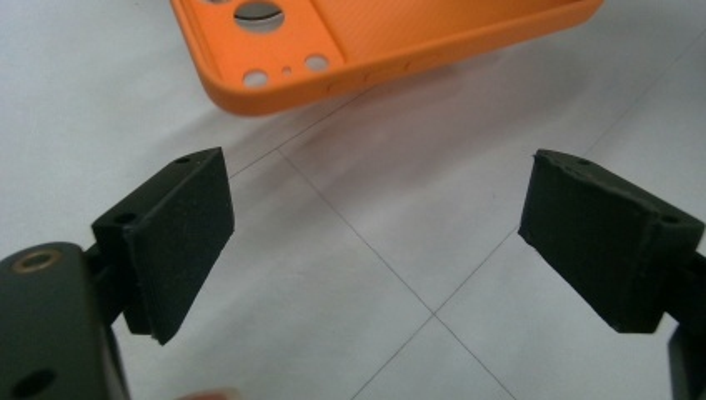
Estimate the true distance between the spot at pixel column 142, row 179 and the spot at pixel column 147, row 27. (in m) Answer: 0.094 meters.
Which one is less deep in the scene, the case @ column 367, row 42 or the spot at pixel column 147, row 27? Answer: The case @ column 367, row 42.
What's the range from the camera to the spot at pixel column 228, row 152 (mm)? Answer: 154 millimeters.
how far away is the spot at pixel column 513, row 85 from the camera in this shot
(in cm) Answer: 18.8 centimeters.
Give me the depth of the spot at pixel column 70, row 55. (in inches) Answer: 6.8 inches.
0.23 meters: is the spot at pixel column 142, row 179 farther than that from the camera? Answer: Nope.
